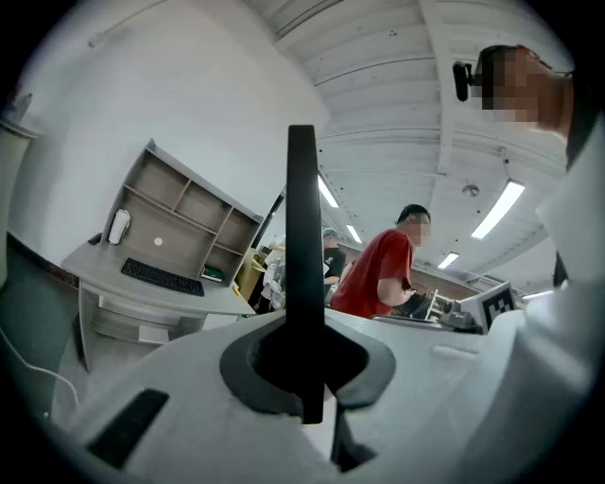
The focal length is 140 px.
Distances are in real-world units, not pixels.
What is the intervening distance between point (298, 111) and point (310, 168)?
1.607m

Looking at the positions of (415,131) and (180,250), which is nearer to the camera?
(180,250)

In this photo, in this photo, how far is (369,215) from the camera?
138.96 inches

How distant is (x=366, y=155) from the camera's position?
1946mm

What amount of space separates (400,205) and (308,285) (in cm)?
327.3

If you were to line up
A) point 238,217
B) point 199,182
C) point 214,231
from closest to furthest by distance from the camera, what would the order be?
point 199,182 < point 214,231 < point 238,217

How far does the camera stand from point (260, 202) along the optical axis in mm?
1159

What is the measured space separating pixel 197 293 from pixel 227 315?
209mm

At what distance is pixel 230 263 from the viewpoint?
1.083 m

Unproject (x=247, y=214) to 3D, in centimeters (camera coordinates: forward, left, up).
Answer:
(98.1, 40.2, 18.6)

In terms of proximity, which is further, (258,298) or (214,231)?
(258,298)

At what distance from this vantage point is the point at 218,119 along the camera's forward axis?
71.1cm

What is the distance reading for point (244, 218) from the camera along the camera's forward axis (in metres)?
1.085

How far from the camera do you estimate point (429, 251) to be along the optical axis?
10.971 feet

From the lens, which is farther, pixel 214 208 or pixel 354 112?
pixel 354 112

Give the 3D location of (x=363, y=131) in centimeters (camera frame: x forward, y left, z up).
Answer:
(158.3, -82.1, 147.1)

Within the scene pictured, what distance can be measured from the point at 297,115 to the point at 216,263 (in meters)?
1.521

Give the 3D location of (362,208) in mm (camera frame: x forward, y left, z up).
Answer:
(3417, -1505, 798)

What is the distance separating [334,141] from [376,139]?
0.671 meters

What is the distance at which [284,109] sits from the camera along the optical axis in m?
1.008

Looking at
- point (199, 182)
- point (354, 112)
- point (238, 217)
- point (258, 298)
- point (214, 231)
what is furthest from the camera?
point (258, 298)

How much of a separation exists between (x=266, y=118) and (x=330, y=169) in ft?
6.305

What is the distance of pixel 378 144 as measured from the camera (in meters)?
1.642
